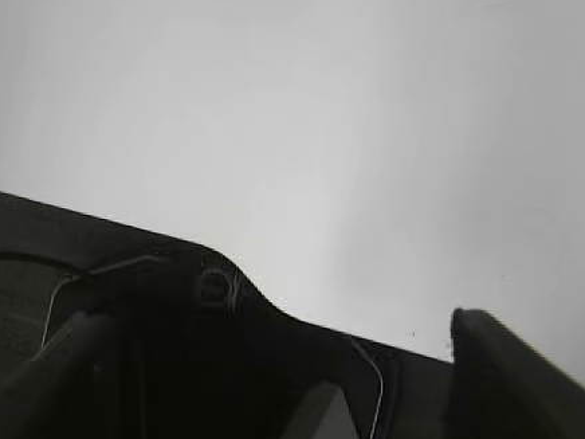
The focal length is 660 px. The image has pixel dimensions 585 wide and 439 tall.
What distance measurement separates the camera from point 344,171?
34.3cm

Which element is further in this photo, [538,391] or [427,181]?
[427,181]

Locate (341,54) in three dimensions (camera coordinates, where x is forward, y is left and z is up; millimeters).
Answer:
(344, -25, 86)

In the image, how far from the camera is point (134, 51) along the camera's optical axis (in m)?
0.37

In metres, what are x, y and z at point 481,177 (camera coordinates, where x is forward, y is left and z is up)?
(0.329, -0.094, 0.021)

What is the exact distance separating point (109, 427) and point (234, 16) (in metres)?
0.28

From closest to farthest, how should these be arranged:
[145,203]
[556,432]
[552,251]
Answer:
[556,432], [552,251], [145,203]

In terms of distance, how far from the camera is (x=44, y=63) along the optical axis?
1.243 feet

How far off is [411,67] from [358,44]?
30 mm

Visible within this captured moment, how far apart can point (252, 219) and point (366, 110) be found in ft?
0.27

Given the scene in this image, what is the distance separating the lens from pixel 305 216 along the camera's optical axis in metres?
0.35

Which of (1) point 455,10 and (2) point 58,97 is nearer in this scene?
(1) point 455,10

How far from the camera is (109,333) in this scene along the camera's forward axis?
113 mm

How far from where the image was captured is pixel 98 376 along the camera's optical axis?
107 mm

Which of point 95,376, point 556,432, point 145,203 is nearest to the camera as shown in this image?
point 556,432

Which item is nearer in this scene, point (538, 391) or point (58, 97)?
point (538, 391)

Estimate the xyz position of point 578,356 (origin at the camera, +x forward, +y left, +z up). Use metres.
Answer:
(0.318, -0.138, -0.066)

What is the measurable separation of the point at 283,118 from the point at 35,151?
0.481 ft

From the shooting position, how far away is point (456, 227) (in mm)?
331

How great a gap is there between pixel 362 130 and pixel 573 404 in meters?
0.27

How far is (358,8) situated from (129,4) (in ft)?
0.42

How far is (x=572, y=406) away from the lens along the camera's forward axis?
0.282 ft

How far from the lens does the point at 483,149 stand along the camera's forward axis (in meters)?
0.33
